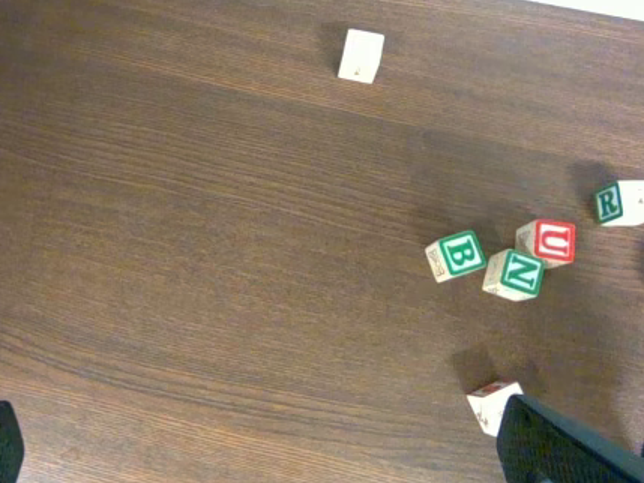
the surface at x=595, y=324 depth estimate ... 41.4cm
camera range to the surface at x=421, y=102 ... 44.7cm
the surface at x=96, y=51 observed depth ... 42.6cm
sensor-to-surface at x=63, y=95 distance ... 41.3cm
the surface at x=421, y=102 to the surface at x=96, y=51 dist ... 29.7cm
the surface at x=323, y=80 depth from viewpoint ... 44.2cm
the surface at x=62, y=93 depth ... 41.3cm
